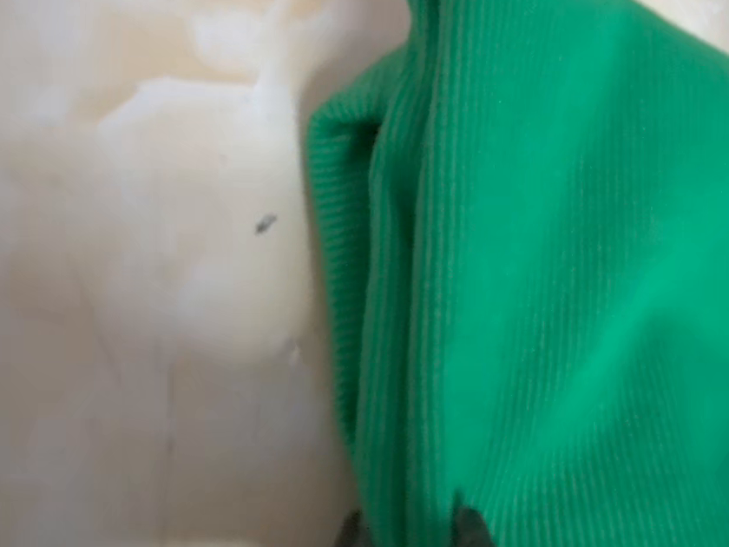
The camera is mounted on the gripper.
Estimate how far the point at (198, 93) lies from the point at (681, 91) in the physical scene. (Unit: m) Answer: It's about 0.095 meters.
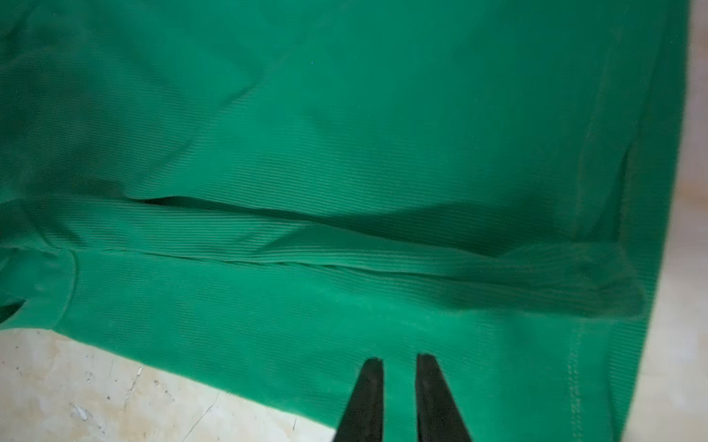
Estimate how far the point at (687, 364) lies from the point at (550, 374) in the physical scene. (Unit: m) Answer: It's about 0.052 meters.
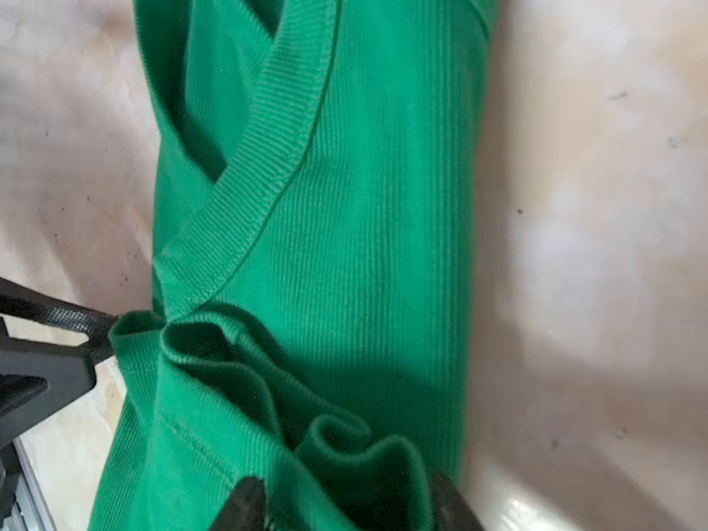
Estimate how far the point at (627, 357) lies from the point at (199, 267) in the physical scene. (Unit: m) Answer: It's about 0.121 meters.
